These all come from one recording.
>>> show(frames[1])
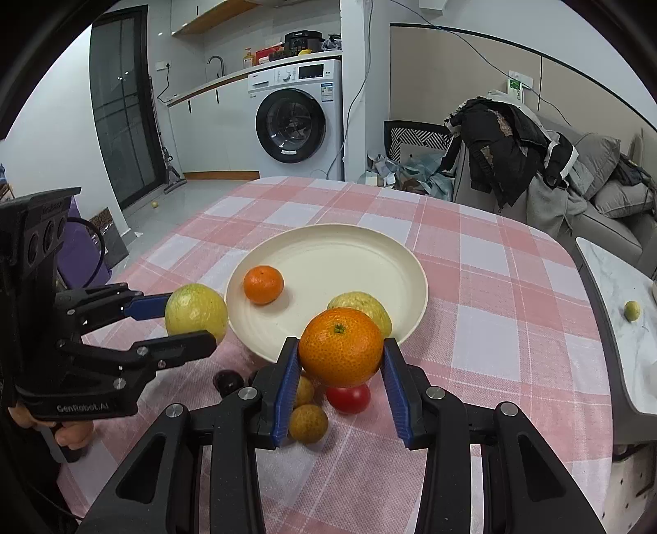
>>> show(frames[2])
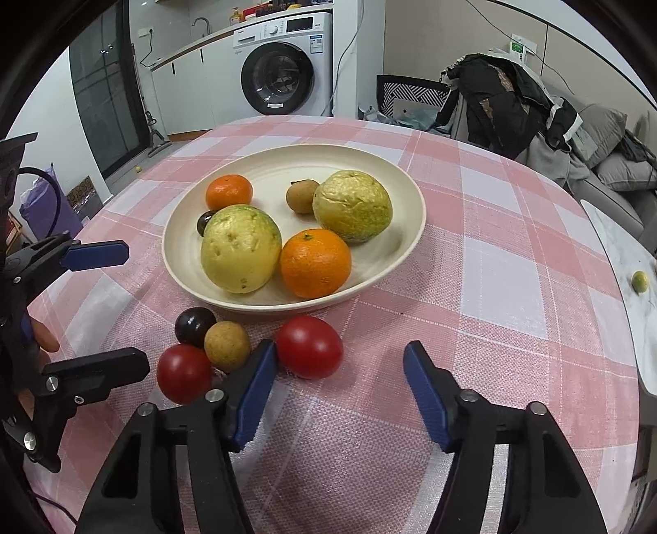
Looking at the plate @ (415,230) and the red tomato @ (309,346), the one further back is the plate.
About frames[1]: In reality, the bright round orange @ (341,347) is 3.7 centimeters wide.
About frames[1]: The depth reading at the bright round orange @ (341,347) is 10.2 centimeters.
